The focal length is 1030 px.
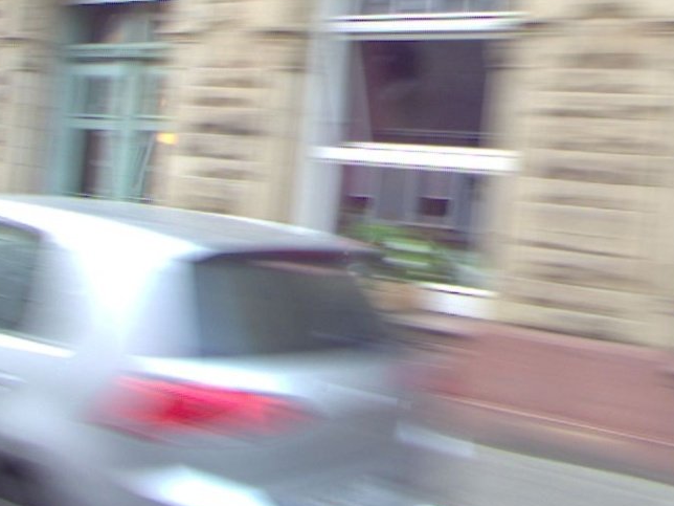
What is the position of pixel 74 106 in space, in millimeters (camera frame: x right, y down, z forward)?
(-2384, -1322, 10369)

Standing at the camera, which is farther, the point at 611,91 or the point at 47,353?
the point at 611,91

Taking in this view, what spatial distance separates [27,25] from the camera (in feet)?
33.4

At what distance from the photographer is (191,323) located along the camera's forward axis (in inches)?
135

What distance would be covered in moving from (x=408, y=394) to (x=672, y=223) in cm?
267

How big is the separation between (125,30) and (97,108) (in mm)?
2186

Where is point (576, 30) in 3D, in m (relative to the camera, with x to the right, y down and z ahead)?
(1.49, -1.34, 6.34)

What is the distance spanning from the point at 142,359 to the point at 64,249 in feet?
2.13

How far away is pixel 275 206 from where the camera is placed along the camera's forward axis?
26.5 ft

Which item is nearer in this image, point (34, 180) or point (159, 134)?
point (159, 134)

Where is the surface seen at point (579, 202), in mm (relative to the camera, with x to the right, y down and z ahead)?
(1502, -303, 6269)

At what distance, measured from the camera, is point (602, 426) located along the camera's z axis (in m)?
6.06

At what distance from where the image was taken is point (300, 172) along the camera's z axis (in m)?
8.11

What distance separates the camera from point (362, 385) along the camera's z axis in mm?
3727

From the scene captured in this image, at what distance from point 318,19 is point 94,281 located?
4878mm

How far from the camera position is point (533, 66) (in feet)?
21.5

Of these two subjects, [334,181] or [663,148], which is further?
[334,181]

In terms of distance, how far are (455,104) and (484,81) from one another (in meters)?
0.70

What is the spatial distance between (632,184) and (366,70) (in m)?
3.02

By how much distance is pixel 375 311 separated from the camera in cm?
410

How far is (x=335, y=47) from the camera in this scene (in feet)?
27.3

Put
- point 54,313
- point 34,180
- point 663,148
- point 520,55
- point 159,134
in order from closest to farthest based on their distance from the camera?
point 54,313 → point 663,148 → point 520,55 → point 159,134 → point 34,180

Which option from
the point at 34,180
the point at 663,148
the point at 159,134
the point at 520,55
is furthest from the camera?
the point at 34,180
